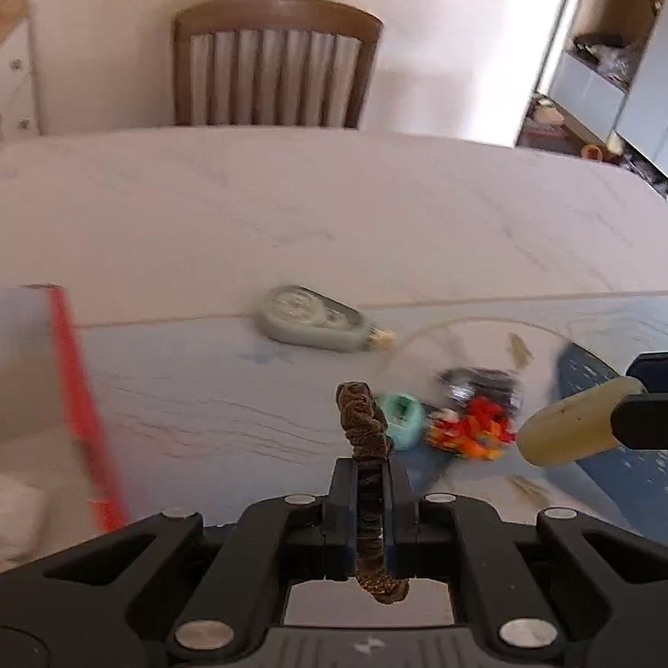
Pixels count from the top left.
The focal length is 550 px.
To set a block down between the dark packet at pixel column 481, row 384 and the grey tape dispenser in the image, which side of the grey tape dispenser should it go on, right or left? right
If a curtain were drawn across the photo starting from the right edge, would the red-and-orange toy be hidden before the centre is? yes
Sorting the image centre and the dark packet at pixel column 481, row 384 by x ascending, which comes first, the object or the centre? the centre
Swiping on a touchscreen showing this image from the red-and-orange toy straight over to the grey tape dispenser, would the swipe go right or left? left
